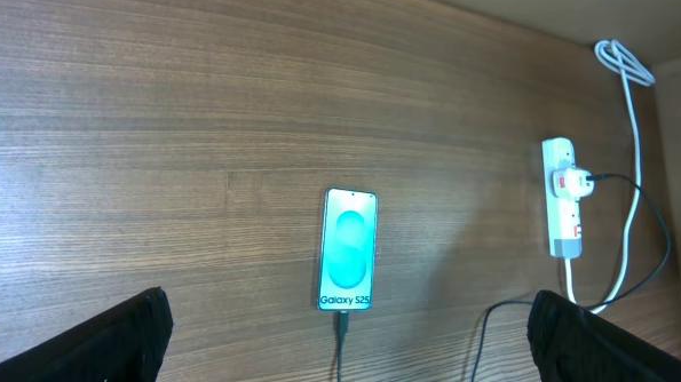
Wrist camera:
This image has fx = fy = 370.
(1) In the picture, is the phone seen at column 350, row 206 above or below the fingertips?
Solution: Above.
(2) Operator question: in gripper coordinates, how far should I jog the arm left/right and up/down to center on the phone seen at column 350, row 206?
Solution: 0.2 in to the left, then 6.5 in down.
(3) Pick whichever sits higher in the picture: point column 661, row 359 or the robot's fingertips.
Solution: The robot's fingertips.
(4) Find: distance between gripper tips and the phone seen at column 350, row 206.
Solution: About 14.5 in.
